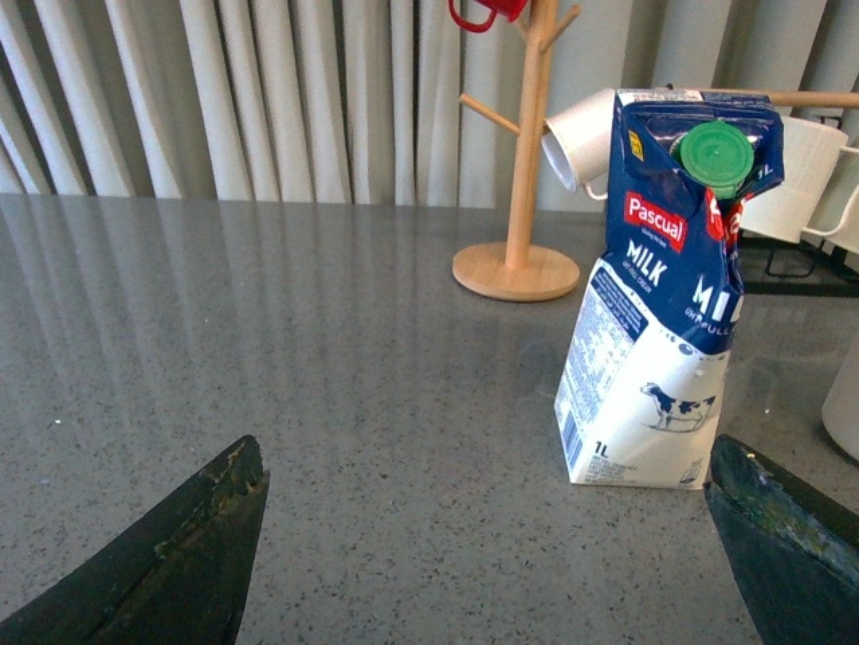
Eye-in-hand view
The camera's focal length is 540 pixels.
With the photo rotated by one half turn, is the green cap at (x=714, y=151) to the right or left of the wooden mug tree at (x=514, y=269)?
left
Looking at this photo, which side of the wooden mug tree holds the green cap at (x=714, y=151), left or right?
right
